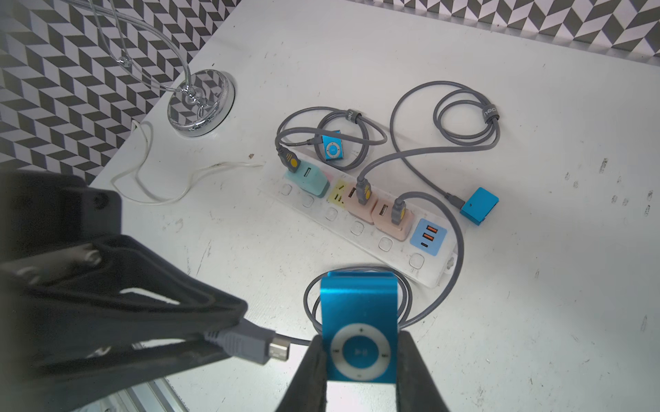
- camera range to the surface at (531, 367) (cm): 25
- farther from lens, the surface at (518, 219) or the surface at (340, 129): surface at (340, 129)
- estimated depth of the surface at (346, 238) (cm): 31
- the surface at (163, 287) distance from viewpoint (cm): 11
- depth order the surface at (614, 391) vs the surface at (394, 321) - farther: surface at (614, 391)
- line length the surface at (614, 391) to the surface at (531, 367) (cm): 7
